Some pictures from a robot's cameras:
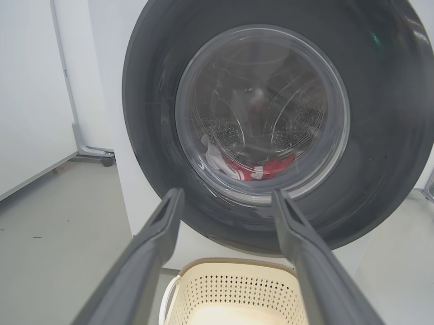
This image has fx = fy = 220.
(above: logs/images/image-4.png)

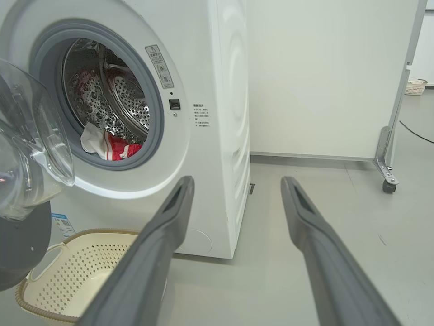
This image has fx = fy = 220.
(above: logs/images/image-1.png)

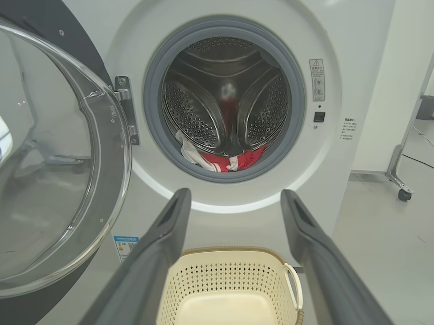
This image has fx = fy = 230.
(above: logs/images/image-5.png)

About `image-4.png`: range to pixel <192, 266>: 49.3 cm
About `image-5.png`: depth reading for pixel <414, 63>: 87.5 cm
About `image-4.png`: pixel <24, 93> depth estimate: 94.0 cm
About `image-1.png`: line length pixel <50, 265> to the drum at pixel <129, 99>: 54.3 cm
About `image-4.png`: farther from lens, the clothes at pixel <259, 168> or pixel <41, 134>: pixel <41, 134>
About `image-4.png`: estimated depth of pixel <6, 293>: 57.2 cm
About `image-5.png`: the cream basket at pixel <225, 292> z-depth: 57.9 cm
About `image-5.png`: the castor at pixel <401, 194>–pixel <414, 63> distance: 60.4 cm
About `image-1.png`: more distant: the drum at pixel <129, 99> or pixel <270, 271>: the drum at pixel <129, 99>
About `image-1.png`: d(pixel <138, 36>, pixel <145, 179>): 31.0 cm
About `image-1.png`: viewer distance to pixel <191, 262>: 67.4 cm
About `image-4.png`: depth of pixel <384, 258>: 70.0 cm
